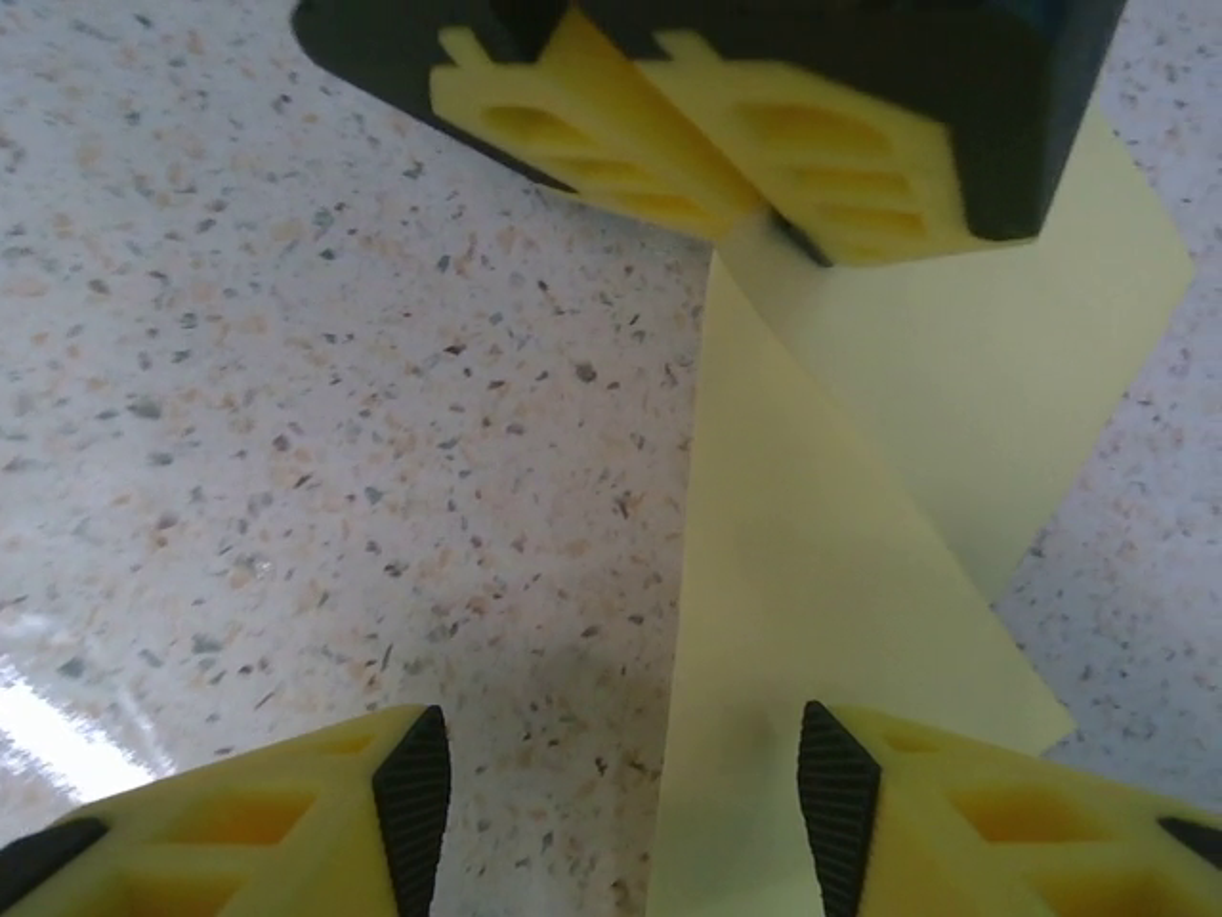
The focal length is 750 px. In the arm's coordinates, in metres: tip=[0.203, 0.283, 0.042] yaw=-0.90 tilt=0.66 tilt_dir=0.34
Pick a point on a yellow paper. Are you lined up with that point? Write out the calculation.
Yellow paper: pixel (982, 367)
Where the gripper would land, going straight down: (575, 703)
Gap right in the image ≈ 0.083 m
Gap up in the image ≈ 0.062 m
Image right, in the arm's axes = (cos(yaw), sin(yaw)) = (cos(-0.90), sin(-0.90)) = (0.622, -0.783)
Image up, in the arm's axes = (-sin(yaw), cos(yaw)) = (0.783, 0.622)
Move = gap right × image right + gap up × image up = 0.083 × (0.622, -0.783) + 0.062 × (0.783, 0.622) = (0.100, -0.026) m
Target = tip + move = (0.203, 0.283) + (0.100, -0.026) = (0.303, 0.257) m
Length of the move = √(0.100² + (-0.026)²) = 0.103 m
Lined up (within 0.02 m)? 0.103 ≥ 0.02, so no
